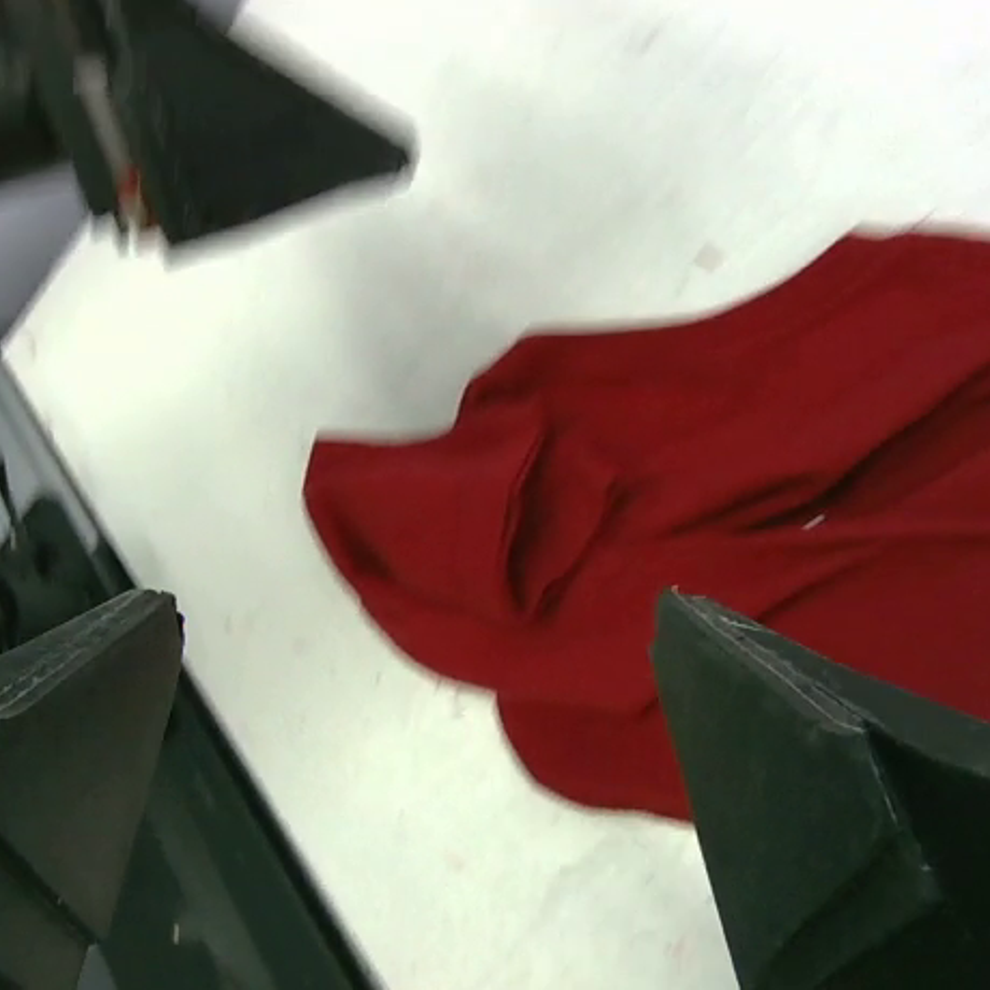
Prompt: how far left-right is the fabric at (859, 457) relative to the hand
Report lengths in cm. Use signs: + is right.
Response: 17.1

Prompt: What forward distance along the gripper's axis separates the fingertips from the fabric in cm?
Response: 12.8

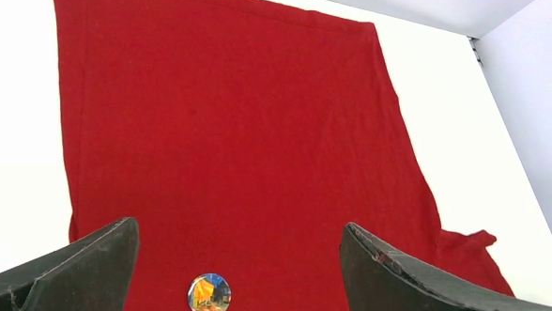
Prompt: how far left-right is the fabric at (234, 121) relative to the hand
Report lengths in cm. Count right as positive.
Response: -1.8

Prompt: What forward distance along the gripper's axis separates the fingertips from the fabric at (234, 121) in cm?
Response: 26.5

